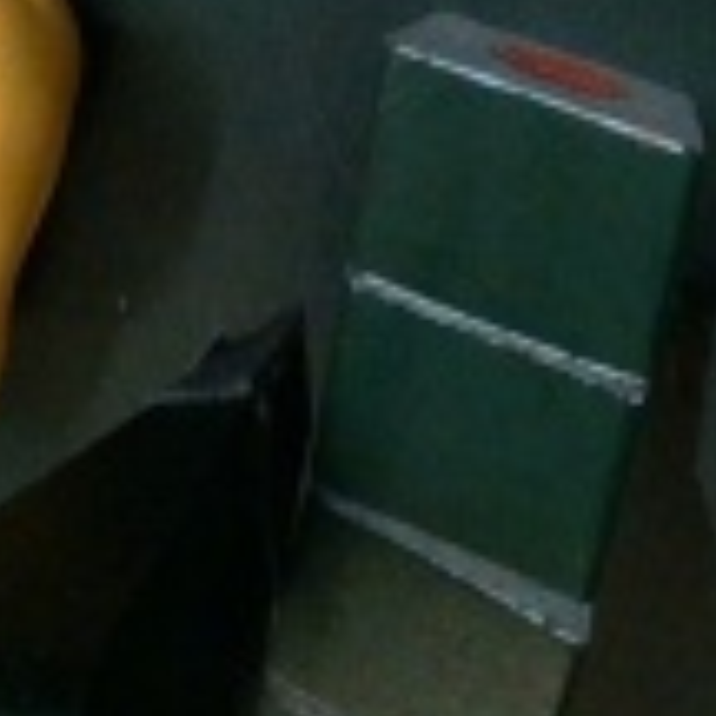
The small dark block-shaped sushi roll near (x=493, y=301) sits 11.6 cm from the camera.
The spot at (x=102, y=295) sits 17.4 cm from the camera.
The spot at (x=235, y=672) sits 11.8 cm from the camera.
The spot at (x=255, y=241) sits 16.6 cm from the camera.
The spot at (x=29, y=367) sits 18.1 cm from the camera.
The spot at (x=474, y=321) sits 11.7 cm from the camera.
